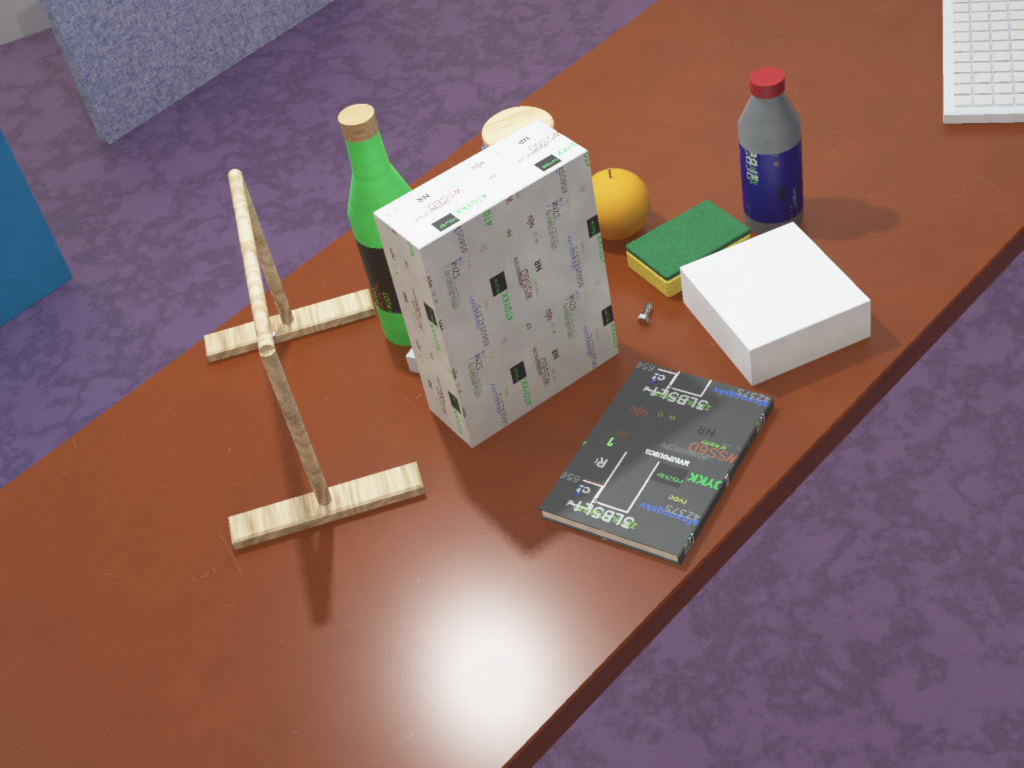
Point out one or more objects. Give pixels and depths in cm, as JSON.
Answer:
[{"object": "book", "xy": [658, 461], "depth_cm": 114.8}]

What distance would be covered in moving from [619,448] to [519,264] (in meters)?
0.170

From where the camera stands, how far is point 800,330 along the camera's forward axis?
118.6 centimetres

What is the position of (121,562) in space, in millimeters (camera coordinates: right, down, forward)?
(-319, 146, 1181)

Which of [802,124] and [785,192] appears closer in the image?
[785,192]

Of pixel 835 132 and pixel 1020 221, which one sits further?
pixel 835 132

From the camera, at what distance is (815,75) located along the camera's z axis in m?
1.513

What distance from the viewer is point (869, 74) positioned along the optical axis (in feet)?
4.916

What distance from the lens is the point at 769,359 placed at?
119.3 centimetres

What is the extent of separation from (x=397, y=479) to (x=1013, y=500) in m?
1.235

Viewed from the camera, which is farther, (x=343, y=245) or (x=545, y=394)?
(x=343, y=245)

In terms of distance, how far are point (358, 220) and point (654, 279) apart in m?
0.275

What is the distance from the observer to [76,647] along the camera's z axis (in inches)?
44.27

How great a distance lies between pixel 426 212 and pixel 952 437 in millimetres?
1350

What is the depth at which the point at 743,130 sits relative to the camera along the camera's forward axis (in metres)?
1.277

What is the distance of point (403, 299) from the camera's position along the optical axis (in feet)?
3.772

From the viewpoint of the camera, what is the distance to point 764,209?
1.320 m

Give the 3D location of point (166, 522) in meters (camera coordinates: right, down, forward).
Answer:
(-0.288, 0.115, 1.205)
